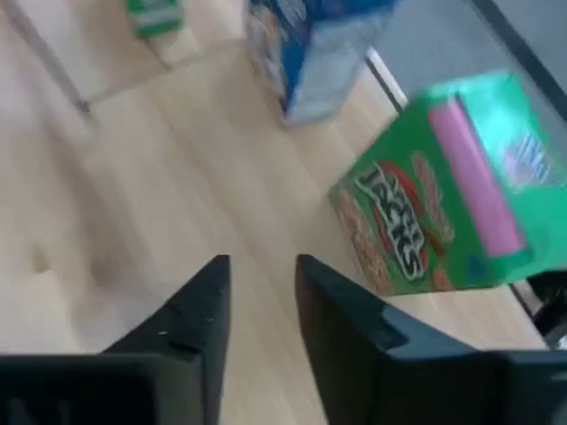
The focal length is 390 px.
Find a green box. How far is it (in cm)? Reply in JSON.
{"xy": [458, 188], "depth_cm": 13.4}
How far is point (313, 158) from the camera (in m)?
0.262
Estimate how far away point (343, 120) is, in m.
0.270
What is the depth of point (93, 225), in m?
0.291
